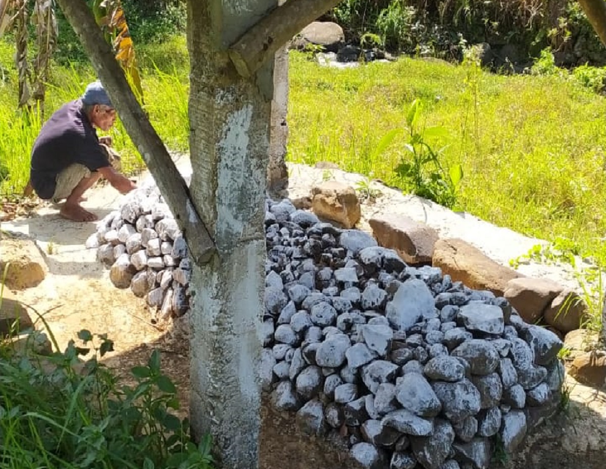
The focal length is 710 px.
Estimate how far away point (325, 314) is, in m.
3.412
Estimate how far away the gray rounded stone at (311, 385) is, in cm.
317.8
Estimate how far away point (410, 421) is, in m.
2.881
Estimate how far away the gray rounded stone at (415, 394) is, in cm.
291.8
